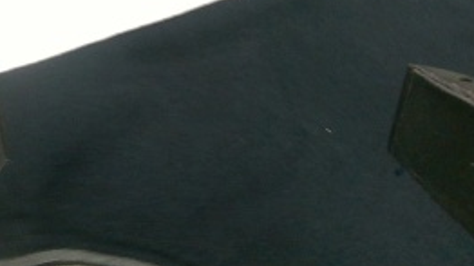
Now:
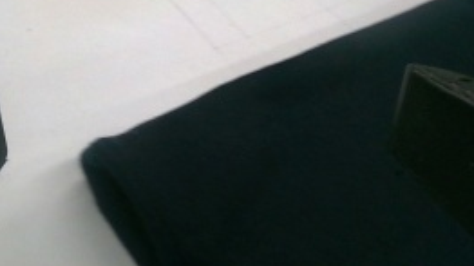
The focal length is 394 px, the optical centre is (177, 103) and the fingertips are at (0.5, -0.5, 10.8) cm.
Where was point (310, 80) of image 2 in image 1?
[189, 38]
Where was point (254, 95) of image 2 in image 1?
[126, 52]
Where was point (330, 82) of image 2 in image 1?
[210, 40]
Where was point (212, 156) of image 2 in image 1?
[70, 108]
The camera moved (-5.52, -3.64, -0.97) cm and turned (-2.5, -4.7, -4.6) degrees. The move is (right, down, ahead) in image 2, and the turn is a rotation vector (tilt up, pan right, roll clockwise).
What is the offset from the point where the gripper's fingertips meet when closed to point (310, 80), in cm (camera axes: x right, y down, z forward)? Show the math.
Match in image 1: (189, 38)
Lens distortion: small
Corrected for the turn = (189, 38) rotated by (2.5, 4.7, 4.6) degrees = (228, 22)
Parallax in x = 228 - 310 = -82 px
Pixels from centre = 228 - 177 = 51 px
Depth = (focal length · move right - pixels from centre · move ahead) / parallax = (394 · (-5.52) - 51 · (-0.97)) / (-82) = (-2174.88 - (-49.47)) / (-82) = -2125.41 / (-82) = 25.9 cm
Right of the camera = (x - centre x) · depth / focal length = (310 - 177) · 25.9 / 394 = 8.7 cm
Down from the camera = (y - centre y) · depth / focal length = (80 - 103) · 25.9 / 394 = -1.5 cm
Offset = (right, down, depth) - fingertips = (8.7, -1.5, 25.9) - (0.5, -0.5, 10.8) = (8.2, -1.0, 15.1) cm
If I closed now, would that point be between the fingertips? no
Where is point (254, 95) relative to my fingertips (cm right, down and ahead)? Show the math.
Match in image 1: (126, 52)
Lens distortion: small
Corrected for the turn = (126, 52) rotated by (2.5, 4.7, 4.6) degrees = (163, 32)
Parallax in x = 163 - 254 = -91 px
Pixels from centre = 163 - 177 = -14 px
Depth = (focal length · move right - pixels from centre · move ahead) / parallax = (394 · (-5.52) - (-14) · (-0.97)) / (-91) = (-2174.88 - 13.58) / (-91) = -2188.46 / (-91) = 24.0 cm
Right of the camera = (x - centre x) · depth / focal length = (254 - 177) · 24.0 / 394 = 4.7 cm
Down from the camera = (y - centre y) · depth / focal length = (95 - 103) · 24.0 / 394 = -0.5 cm
Offset = (right, down, depth) - fingertips = (4.7, -0.5, 24.0) - (0.5, -0.5, 10.8) = (4.2, 0.0, 13.2) cm
If I closed now, would that point be between the fingertips? no
